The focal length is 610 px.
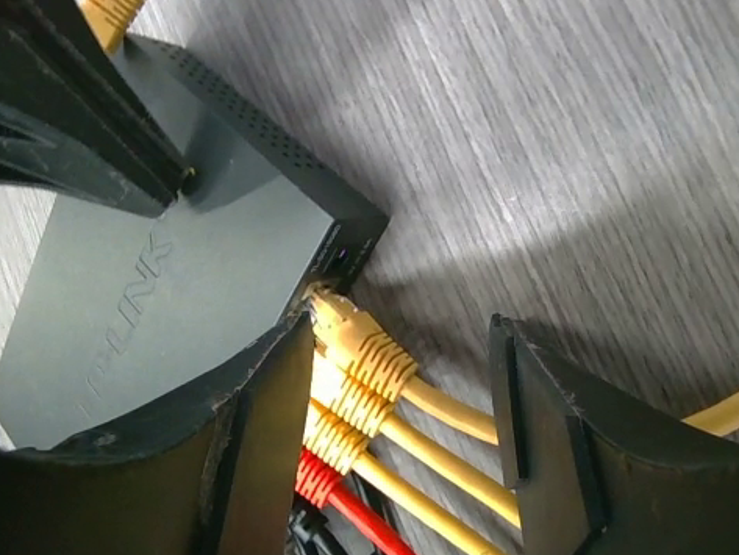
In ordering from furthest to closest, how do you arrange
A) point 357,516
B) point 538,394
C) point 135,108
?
point 357,516 → point 135,108 → point 538,394

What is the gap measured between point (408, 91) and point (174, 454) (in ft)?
0.381

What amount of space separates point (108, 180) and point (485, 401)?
0.109m

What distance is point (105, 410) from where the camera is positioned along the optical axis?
0.677 feet

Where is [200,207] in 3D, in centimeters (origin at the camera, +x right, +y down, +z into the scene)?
(-4.6, -1.9, 17.1)

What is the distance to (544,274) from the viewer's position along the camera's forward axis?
14.3 centimetres

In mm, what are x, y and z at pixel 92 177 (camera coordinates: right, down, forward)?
(-66, -24, 150)

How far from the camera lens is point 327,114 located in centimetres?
17.4

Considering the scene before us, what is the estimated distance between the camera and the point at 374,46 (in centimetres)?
16.1

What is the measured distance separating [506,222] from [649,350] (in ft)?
0.144

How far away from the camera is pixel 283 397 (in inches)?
4.68

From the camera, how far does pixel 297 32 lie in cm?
17.6

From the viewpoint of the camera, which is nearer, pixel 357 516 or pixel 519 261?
pixel 519 261

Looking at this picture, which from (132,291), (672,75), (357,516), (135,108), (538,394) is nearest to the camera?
(538,394)

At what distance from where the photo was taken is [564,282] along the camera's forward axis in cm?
14.1

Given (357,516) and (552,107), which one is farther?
(357,516)

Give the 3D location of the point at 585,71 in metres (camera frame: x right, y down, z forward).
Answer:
(0.047, -0.045, 0.130)

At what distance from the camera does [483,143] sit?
14.7 centimetres

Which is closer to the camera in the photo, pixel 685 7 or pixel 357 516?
pixel 685 7

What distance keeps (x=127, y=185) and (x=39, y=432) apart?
0.128 meters

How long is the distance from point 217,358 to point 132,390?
4.2 cm

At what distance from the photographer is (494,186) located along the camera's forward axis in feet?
0.483

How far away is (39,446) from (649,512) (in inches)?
9.22
